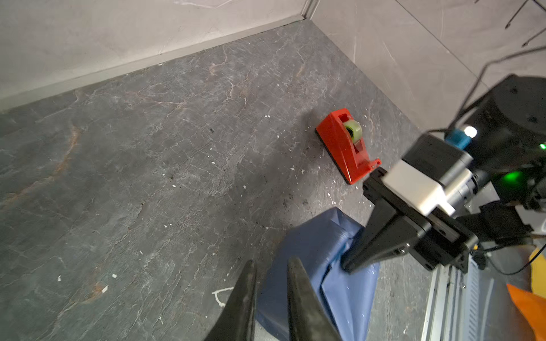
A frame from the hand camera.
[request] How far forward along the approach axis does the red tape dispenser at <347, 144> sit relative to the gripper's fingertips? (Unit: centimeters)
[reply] 32.1 cm.
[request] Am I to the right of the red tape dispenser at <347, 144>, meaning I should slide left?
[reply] No.
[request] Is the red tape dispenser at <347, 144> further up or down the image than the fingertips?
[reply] Up.
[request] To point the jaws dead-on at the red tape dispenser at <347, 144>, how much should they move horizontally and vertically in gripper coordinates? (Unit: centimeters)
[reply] 16.2 cm to the right / 6.5 cm down.
